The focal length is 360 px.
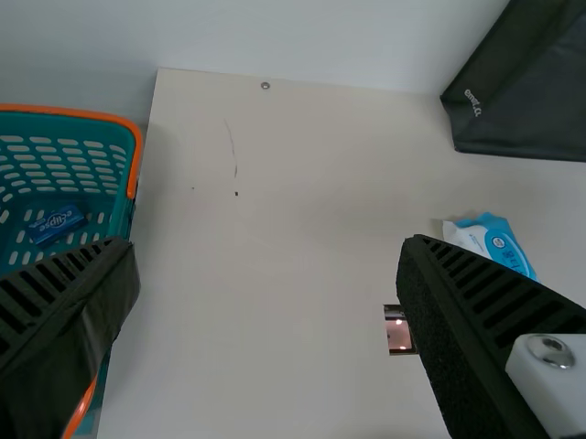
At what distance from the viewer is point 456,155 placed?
585 mm

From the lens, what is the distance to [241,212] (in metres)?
0.471

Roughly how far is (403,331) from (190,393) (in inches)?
9.98

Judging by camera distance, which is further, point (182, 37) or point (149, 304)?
point (182, 37)

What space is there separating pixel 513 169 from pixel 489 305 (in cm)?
61.3

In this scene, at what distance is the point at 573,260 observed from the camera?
527 millimetres

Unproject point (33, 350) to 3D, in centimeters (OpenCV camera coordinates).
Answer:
(-4.9, 2.6, 6.6)

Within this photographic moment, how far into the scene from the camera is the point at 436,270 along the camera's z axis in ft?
0.307

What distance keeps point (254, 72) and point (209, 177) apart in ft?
0.694

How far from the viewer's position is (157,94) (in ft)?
1.762

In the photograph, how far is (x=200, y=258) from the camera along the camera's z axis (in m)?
0.433

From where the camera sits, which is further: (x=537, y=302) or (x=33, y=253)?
(x=33, y=253)

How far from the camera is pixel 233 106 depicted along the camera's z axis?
55.0 centimetres

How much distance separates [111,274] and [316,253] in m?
0.379

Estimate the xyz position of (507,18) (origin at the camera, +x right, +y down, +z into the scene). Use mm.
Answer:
(299, -272, 492)

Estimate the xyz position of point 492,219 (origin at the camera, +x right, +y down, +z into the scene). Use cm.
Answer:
(27.0, 0.7, 48.2)

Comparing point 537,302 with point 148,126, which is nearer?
point 537,302

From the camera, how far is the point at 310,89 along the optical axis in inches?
23.45

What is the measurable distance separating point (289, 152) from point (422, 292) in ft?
1.479

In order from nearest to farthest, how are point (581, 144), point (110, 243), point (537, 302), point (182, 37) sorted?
point (537, 302) → point (110, 243) → point (182, 37) → point (581, 144)

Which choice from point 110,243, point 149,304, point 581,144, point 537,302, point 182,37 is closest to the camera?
point 537,302

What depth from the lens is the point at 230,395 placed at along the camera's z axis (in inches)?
14.62

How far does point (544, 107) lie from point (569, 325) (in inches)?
22.73
